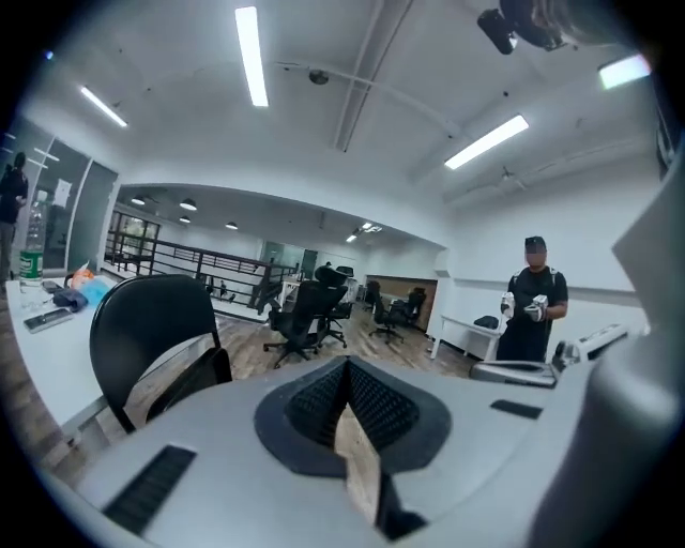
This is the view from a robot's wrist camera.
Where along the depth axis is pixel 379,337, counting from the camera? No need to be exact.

The estimated depth of pixel 379,337 from the camera is 3.1 meters.

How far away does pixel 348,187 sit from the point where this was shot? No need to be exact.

From the viewpoint of this photo, pixel 348,187 is 2.9 meters away.

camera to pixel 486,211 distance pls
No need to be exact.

In this image, the depth of pixel 486,211 is roughly 2.6 meters.

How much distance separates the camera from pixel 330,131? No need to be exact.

The distance between the lens and pixel 330,131 is 2.4 meters.

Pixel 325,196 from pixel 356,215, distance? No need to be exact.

Straight-line distance, pixel 325,196 to pixel 356,215: 0.7 meters.

